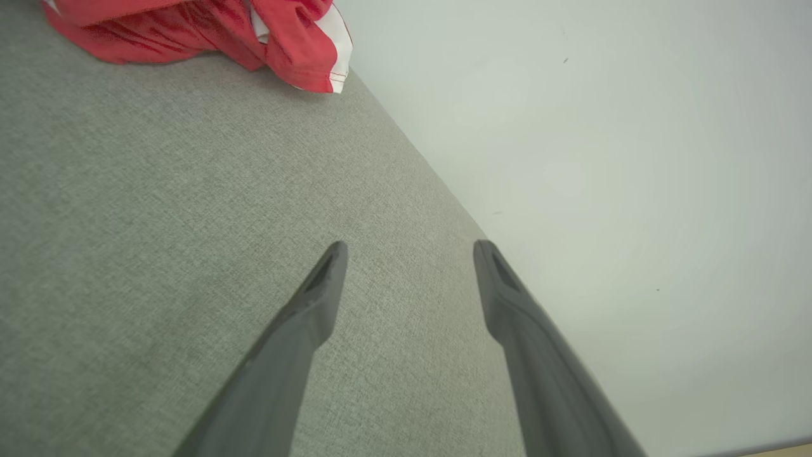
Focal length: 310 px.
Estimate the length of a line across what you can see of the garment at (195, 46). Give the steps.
Real span ≈ 19.6 cm
Edges: (80, 46), (352, 46)
Span in pixels = 352 - 80 = 272 px
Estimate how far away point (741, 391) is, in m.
0.81
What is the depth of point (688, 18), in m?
0.45
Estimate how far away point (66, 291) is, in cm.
11.6
